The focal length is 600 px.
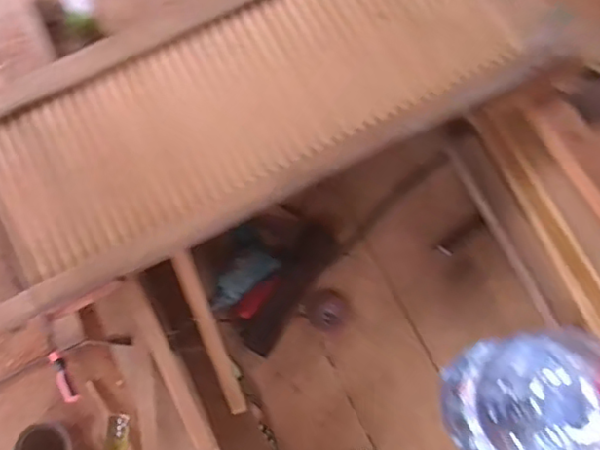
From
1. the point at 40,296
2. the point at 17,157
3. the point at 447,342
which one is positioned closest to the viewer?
the point at 40,296

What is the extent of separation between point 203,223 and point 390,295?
432mm

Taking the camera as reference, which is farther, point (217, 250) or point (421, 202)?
point (421, 202)

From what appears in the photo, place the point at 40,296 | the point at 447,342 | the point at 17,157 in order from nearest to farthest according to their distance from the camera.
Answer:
the point at 40,296
the point at 17,157
the point at 447,342

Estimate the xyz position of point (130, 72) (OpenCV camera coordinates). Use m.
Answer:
(-0.376, -0.332, 1.293)

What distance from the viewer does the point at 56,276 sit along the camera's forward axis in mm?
1113

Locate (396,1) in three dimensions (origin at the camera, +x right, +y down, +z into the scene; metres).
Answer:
(0.199, -0.490, 1.434)

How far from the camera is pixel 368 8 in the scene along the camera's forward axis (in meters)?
1.422

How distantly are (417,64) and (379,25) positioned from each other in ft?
0.396

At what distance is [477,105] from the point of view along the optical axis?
54.76 inches

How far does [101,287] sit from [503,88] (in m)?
0.920

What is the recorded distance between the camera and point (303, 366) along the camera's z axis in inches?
51.68

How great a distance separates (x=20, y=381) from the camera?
47.46 inches

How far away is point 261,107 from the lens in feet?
4.461

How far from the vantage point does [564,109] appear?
137.7 cm

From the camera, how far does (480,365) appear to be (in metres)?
1.174

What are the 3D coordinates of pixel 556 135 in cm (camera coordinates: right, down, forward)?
(51.1, -17.8, 138.3)

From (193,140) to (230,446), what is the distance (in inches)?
25.55

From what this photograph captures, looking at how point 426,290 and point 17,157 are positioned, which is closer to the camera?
point 17,157

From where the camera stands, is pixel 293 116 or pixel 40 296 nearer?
pixel 40 296

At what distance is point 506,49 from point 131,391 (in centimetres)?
111.7

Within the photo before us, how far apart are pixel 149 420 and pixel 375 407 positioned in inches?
19.08

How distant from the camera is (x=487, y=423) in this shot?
1.124 m
